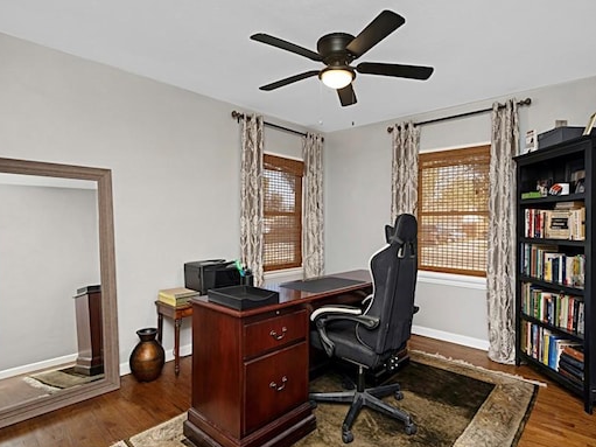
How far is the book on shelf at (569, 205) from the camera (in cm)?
306.1
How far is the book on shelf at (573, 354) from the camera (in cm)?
286.7
